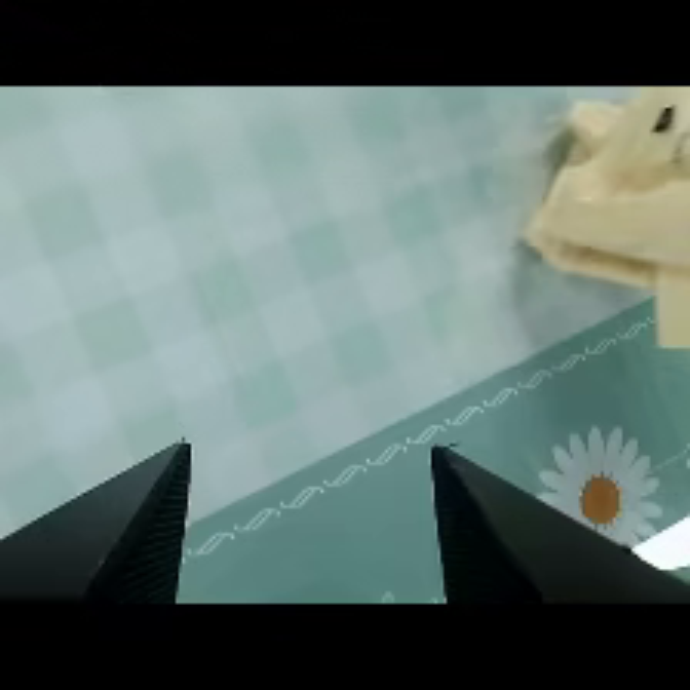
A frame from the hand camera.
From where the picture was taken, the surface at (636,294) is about sixty-one centimetres away.
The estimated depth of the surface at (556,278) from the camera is fifty-eight centimetres.
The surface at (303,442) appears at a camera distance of fifty-one centimetres.
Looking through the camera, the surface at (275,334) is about fifty centimetres away.
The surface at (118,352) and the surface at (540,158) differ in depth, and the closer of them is the surface at (118,352).
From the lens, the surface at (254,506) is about forty-nine centimetres away.
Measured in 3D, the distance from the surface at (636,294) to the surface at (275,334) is thirty-one centimetres.
